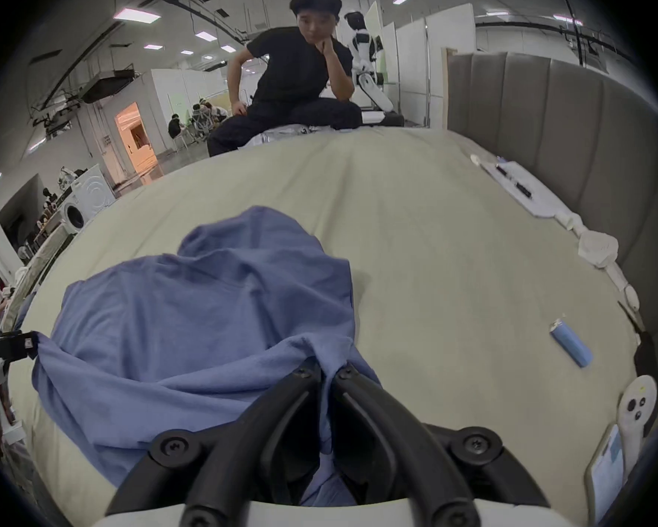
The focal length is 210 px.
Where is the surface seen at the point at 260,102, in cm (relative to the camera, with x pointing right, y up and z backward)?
(-37.2, 90.0, -91.8)

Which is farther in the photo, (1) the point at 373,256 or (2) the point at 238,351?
(1) the point at 373,256

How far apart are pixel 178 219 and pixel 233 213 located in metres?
0.140

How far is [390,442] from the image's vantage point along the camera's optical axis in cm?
4.6

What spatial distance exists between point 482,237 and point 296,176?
33.1 cm

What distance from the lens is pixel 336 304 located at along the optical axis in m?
0.154

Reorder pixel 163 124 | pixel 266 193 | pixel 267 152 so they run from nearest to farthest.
pixel 266 193 → pixel 267 152 → pixel 163 124

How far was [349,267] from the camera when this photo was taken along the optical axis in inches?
6.91

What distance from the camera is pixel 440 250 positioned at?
0.207m

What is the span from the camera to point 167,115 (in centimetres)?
389.1

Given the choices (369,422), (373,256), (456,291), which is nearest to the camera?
(369,422)

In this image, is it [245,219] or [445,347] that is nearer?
[445,347]

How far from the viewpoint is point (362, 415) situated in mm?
60

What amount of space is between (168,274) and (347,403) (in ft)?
0.743

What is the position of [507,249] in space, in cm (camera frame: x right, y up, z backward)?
(21.5, 1.8, -19.7)

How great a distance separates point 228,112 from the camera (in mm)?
4710

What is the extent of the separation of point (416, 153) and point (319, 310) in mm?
467

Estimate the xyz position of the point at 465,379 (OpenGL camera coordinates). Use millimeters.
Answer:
(99, -82, -116)

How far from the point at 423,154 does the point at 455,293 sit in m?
0.403

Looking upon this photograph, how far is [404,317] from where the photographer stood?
160 mm

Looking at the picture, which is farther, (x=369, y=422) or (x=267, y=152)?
(x=267, y=152)

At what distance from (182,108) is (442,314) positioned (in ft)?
24.608

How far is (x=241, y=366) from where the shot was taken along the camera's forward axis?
11.9 centimetres
